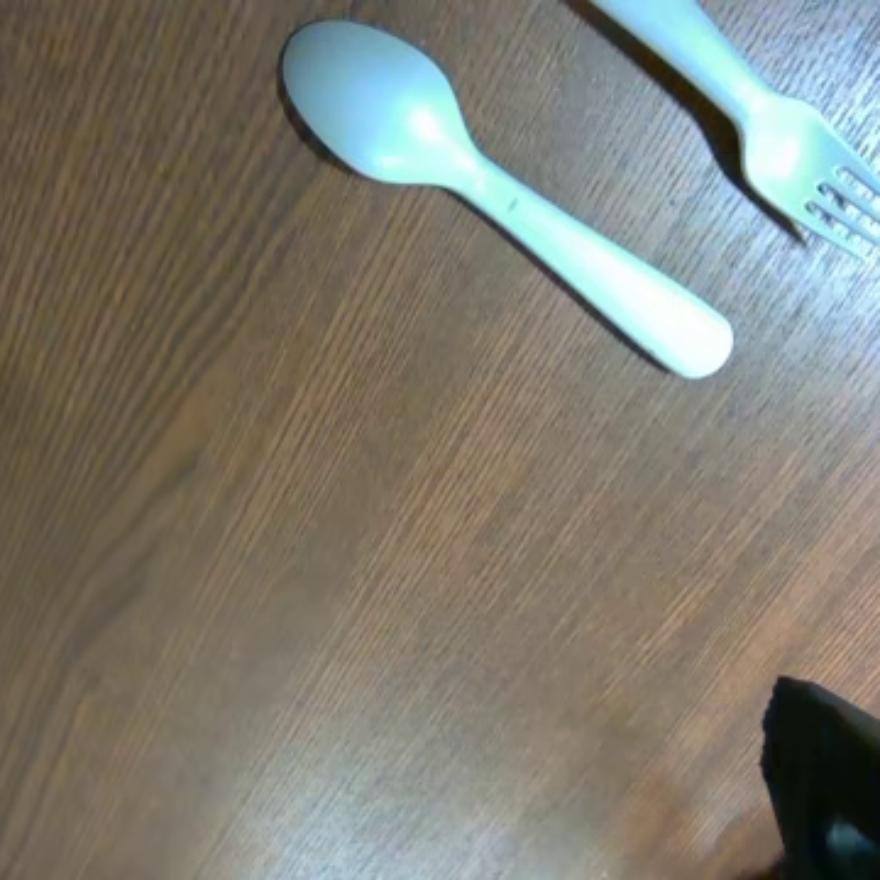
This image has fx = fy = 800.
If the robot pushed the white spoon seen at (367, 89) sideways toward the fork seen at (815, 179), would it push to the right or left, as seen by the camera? right
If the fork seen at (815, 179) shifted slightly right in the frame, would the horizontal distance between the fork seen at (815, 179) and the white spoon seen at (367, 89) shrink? no
